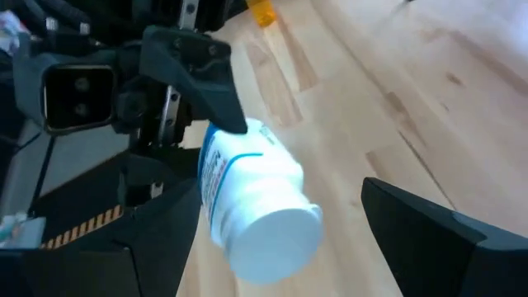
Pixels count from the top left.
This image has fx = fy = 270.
Q: For alignment with the white bottle located at (265,218), what lateral step should the arm take in centimeters?
A: Left 0.9 centimeters.
